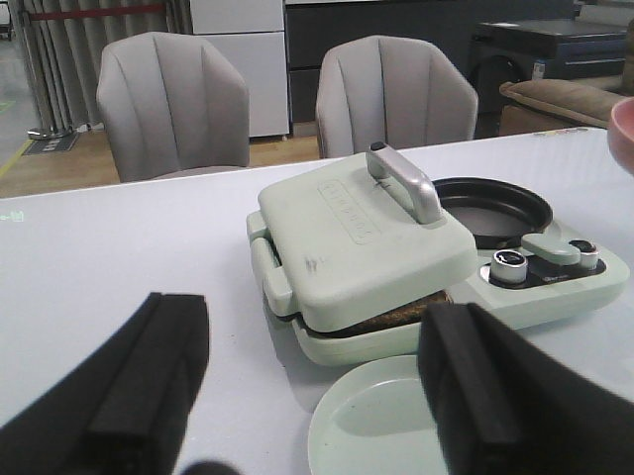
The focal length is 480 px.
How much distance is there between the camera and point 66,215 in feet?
2.569

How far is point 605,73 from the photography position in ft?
6.841

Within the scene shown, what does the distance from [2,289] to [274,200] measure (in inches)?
13.98

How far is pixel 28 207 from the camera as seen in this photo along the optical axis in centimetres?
81.3

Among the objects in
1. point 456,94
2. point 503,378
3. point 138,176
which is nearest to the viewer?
point 503,378

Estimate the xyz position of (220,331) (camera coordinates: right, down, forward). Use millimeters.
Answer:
(-104, 123, 517)

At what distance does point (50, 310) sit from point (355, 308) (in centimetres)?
37.4

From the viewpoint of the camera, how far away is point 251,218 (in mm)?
570

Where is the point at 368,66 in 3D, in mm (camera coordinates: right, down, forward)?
(149, -442, 1444)

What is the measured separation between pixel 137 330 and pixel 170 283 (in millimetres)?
538

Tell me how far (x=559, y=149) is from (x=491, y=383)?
3.397 ft

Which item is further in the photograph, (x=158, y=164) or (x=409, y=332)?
(x=158, y=164)

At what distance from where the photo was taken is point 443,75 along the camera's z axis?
141.9 cm

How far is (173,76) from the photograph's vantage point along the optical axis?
1679 millimetres

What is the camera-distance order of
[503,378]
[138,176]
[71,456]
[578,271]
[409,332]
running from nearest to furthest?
[71,456]
[503,378]
[409,332]
[578,271]
[138,176]

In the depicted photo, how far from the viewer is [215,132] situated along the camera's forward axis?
5.721 feet

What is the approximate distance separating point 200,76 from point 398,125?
71.6 centimetres

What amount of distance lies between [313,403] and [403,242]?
16.1 cm

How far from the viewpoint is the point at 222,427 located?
407mm

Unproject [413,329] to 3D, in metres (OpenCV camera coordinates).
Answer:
(0.085, 0.100, 0.430)

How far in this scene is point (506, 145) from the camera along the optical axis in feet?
3.359

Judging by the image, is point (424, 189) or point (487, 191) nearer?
point (424, 189)

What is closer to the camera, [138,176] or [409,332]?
[409,332]
